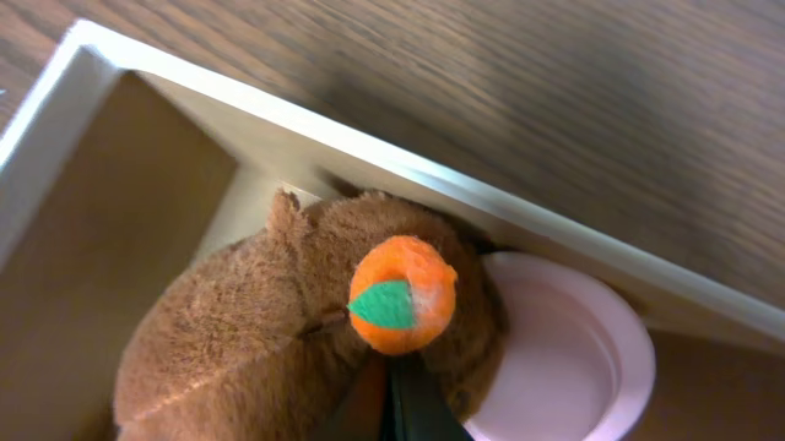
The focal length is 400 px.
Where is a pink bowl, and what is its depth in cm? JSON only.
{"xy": [577, 371], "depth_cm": 10.3}
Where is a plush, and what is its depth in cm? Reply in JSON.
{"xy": [243, 355], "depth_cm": 8.5}
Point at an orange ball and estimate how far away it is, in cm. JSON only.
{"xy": [405, 259], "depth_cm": 8.5}
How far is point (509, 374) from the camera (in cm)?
10.5
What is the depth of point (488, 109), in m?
0.193
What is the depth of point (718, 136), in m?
0.196
